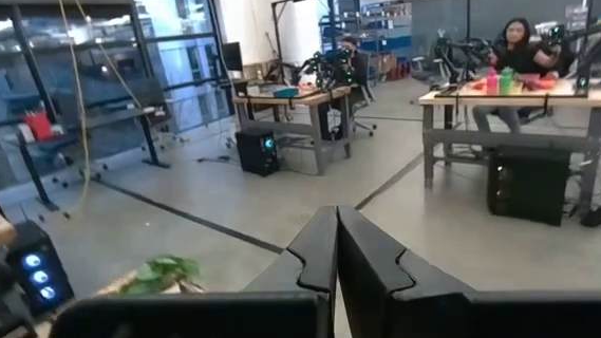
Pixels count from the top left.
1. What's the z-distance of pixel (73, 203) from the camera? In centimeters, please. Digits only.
369.5
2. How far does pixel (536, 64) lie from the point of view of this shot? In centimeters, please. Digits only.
251.7
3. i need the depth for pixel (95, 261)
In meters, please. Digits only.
2.633
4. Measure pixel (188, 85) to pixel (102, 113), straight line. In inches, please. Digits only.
47.0
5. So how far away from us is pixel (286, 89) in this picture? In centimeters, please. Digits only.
349.8
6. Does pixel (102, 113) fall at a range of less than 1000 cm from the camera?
yes
